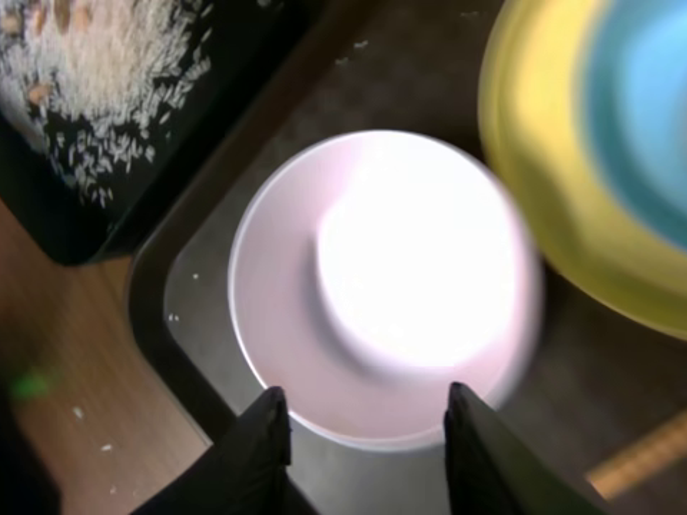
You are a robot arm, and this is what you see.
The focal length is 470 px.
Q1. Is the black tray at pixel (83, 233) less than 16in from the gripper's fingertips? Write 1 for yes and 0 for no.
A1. 1

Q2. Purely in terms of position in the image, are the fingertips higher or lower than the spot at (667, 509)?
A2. higher

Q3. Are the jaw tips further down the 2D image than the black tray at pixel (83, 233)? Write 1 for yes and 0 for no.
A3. 1

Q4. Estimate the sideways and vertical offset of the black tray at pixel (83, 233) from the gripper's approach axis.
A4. left: 6.3in, then down: 1.1in

